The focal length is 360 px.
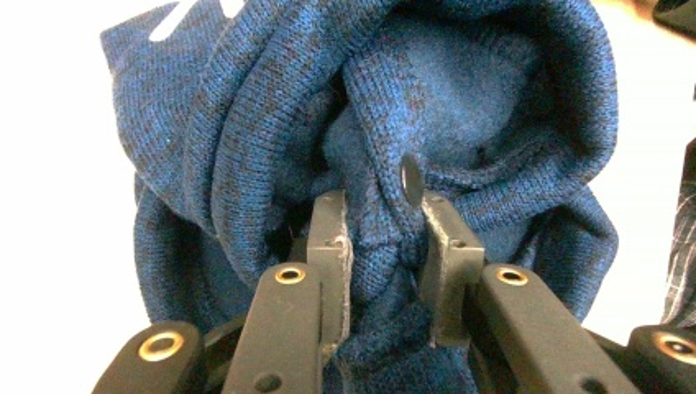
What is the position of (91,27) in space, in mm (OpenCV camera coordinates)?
(-158, -104, 216)

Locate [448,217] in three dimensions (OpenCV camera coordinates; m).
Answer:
(0.025, 0.005, 0.089)

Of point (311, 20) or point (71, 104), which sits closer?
point (311, 20)

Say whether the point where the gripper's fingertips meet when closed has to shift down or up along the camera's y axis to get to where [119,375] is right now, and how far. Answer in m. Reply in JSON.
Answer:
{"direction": "down", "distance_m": 0.018}

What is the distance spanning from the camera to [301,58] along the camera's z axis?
0.08 meters

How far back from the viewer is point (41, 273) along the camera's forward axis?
17.1 centimetres

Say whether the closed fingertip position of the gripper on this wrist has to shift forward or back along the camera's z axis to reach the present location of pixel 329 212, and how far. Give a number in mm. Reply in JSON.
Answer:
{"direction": "back", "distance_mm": 21}

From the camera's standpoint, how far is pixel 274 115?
0.08 m

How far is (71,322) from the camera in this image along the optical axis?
0.17m

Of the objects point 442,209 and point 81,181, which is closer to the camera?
point 442,209

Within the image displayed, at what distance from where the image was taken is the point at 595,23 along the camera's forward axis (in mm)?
82

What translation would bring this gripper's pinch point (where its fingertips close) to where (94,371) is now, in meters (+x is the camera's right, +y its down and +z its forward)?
(-0.126, 0.073, 0.049)

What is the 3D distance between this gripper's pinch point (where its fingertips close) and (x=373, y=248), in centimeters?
2.4

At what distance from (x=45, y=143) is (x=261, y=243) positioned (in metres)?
0.17

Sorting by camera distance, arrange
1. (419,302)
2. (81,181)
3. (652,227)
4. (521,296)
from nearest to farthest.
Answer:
(521,296) < (419,302) < (81,181) < (652,227)

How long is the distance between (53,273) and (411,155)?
0.18 meters

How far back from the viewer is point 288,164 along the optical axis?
0.10m

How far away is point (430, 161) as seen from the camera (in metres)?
0.10

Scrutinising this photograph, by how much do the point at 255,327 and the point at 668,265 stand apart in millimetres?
261

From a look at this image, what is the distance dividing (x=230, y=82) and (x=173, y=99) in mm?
35

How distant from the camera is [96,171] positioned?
0.19 m

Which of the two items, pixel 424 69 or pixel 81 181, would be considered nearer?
pixel 424 69

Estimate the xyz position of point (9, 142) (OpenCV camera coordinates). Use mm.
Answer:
(-180, -29, 188)

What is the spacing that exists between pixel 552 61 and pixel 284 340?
93mm

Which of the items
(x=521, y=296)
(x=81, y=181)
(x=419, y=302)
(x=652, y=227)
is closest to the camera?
(x=521, y=296)

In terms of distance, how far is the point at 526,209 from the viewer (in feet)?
0.33

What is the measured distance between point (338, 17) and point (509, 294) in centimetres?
6.8
